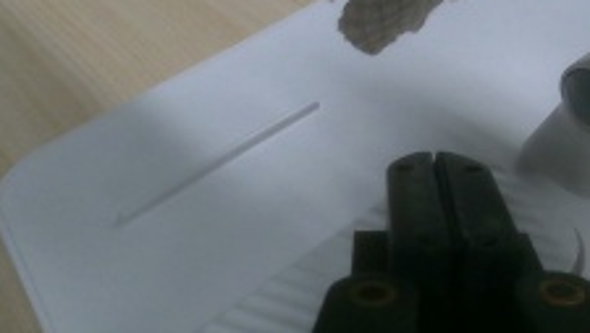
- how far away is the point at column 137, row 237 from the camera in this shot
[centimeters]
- ~13.5 centimeters
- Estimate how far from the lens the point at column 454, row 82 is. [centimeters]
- ~14.7 centimeters
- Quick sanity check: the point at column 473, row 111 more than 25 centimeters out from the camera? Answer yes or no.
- no
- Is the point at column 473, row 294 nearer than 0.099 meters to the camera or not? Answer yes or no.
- yes
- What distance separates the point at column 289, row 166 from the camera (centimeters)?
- ~14.0 centimeters
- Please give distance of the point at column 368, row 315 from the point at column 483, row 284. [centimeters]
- ~1.8 centimeters
